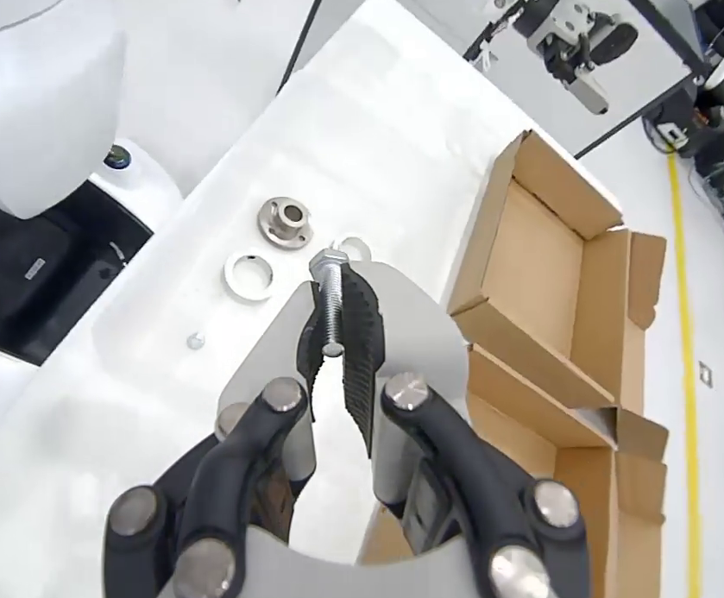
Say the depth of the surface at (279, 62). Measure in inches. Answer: 61.5 inches
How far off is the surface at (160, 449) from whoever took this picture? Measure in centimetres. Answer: 30.2 centimetres
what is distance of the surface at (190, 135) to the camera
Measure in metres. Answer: 1.297 metres
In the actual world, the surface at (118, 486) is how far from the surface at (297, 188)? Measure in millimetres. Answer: 302 millimetres
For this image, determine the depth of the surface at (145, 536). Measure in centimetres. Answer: 6.7 centimetres
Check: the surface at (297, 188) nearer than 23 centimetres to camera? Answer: No
